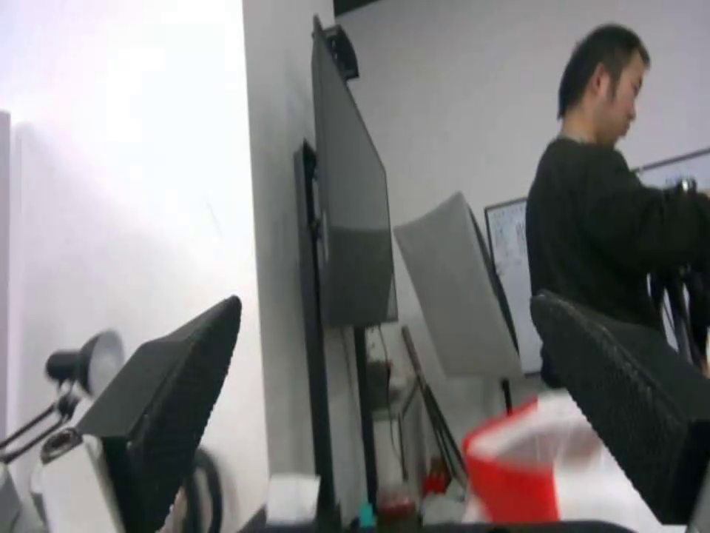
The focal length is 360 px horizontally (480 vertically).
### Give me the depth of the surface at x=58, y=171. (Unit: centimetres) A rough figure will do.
Approximately 108 cm

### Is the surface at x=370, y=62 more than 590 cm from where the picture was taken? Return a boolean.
False

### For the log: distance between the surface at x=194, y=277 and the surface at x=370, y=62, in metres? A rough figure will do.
Approximately 2.61 m

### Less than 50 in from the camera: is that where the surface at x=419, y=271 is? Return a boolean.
False

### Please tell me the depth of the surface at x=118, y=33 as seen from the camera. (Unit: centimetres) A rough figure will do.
Approximately 106 cm

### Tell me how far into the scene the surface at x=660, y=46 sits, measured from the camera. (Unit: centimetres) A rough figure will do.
Approximately 251 cm

